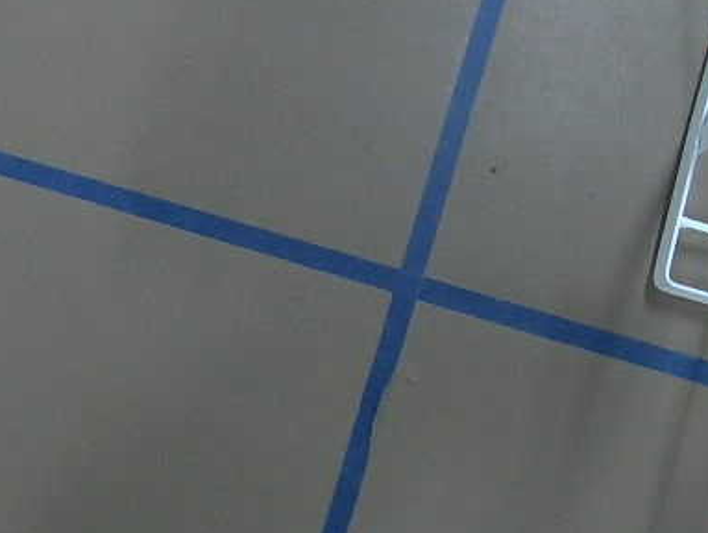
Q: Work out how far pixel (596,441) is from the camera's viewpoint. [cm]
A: That's 34.7 cm.
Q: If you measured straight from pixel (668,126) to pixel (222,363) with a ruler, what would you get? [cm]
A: About 21.1 cm.
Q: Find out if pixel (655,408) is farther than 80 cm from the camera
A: nope
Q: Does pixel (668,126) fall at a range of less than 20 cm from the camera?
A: nope
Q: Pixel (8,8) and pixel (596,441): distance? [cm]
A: Just about 31.1 cm.
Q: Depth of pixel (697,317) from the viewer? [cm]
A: It's about 35.3 cm away.
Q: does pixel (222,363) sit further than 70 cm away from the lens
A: nope
